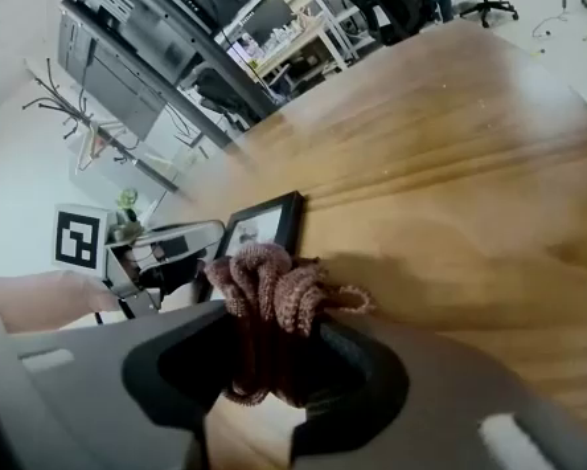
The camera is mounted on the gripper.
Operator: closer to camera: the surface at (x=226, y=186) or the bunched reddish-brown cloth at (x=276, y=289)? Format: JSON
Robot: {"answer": "bunched reddish-brown cloth at (x=276, y=289)"}
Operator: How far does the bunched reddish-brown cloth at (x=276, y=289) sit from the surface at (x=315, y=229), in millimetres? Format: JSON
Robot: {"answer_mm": 98}
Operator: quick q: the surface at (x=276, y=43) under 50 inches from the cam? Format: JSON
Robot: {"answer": false}
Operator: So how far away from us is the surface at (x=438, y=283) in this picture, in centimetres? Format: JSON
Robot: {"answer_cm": 10.3}
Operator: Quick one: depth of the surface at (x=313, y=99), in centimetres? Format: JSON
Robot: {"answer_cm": 32.8}
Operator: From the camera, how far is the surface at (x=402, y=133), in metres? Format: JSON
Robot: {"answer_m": 0.166}
